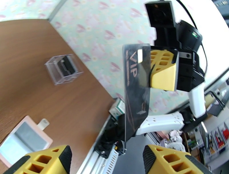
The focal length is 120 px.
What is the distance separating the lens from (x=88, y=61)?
2.365 feet

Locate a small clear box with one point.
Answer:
(63, 68)

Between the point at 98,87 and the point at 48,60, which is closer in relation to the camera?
the point at 48,60

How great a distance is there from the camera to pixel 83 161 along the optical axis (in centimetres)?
32.2

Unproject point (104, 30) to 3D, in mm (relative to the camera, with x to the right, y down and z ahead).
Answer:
(-22, -331, 610)

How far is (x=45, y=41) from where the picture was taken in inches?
19.82

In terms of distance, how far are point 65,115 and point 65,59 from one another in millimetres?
224

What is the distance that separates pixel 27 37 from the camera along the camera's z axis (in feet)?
1.381

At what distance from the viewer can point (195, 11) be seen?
0.392 meters

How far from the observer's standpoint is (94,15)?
58.3 cm

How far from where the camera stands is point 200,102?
0.919 ft

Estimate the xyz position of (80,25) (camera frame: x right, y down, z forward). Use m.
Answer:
(-0.172, -0.389, 0.630)

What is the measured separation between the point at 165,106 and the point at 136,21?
526mm

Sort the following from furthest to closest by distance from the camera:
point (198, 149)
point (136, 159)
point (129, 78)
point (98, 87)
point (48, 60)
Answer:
1. point (198, 149)
2. point (98, 87)
3. point (136, 159)
4. point (48, 60)
5. point (129, 78)

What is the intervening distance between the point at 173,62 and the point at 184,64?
60mm

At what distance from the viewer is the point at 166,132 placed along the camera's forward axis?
76.4cm

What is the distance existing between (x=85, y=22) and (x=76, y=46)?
6.18 inches

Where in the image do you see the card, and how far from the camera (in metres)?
(136, 86), 0.096 metres

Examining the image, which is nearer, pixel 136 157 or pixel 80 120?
pixel 80 120
